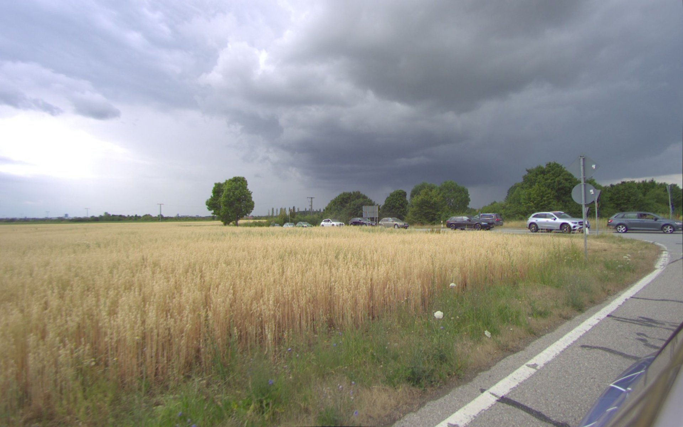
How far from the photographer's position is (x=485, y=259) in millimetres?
7792

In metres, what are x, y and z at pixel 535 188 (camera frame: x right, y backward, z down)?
(31.53, -55.94, -3.19)

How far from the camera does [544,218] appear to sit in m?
28.3

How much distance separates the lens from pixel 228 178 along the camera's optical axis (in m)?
55.6

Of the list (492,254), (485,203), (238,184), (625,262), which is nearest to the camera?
(492,254)

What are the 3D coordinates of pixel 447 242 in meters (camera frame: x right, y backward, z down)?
(2.89, -9.27, 0.83)

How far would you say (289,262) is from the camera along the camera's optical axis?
7069 millimetres

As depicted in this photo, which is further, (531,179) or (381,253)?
(531,179)

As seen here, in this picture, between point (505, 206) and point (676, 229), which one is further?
point (505, 206)

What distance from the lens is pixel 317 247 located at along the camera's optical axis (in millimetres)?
6913

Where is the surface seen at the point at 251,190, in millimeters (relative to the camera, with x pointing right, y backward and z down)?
(-13921, -57321, -2974)

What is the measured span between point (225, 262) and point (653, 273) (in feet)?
30.6

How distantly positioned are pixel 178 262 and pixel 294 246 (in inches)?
86.7

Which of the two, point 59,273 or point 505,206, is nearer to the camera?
point 59,273

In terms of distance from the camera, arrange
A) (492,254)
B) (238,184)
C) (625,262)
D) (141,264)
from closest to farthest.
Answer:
(141,264) < (492,254) < (625,262) < (238,184)

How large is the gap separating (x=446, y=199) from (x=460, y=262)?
190ft

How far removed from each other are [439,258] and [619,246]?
12.1 m

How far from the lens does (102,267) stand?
406 cm

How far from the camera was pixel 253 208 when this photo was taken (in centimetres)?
5740

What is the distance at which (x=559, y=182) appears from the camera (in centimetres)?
5466

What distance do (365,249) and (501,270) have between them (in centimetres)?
305

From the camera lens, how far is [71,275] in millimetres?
3842

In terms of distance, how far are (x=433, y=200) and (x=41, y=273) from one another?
56446 millimetres
